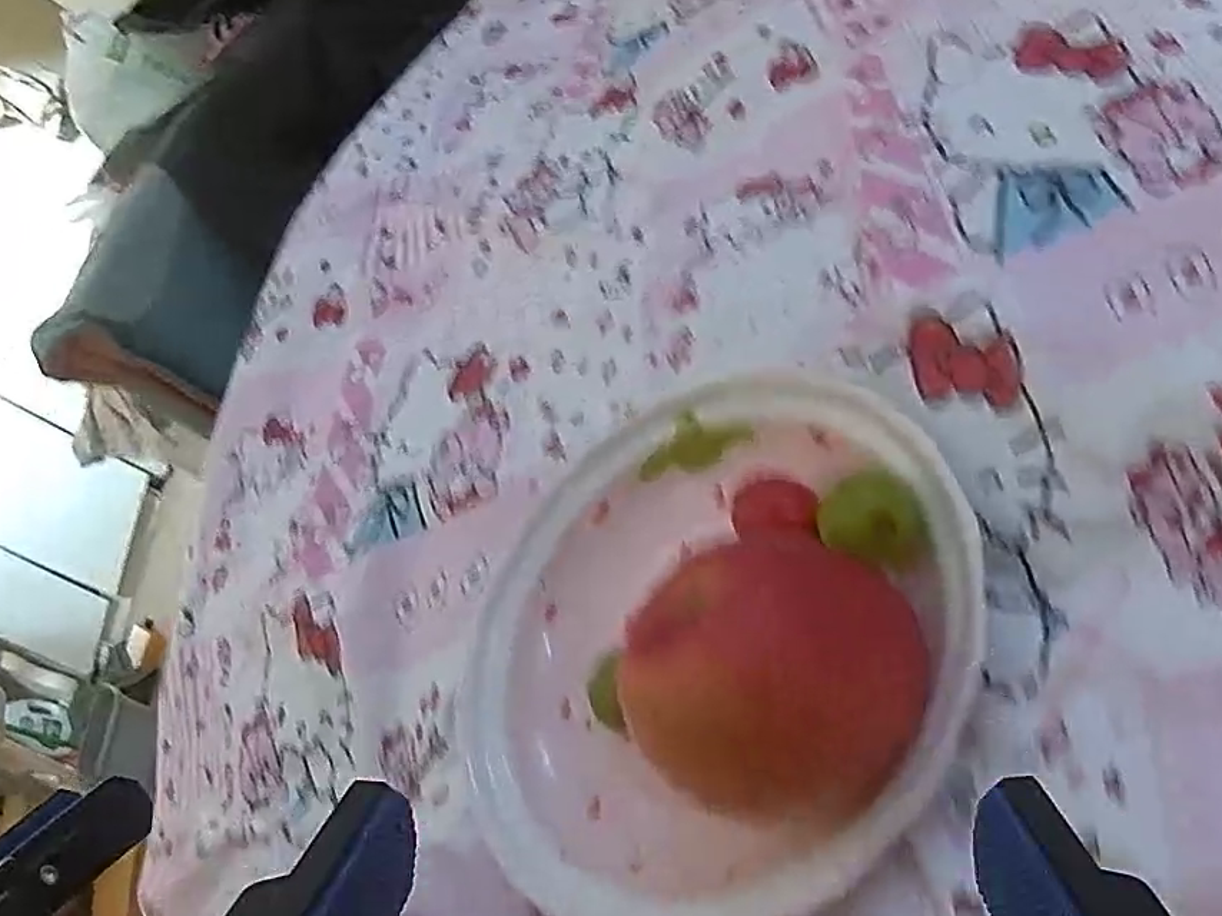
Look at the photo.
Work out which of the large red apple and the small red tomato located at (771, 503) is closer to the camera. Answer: the large red apple
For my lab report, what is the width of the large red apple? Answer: 8.1 cm
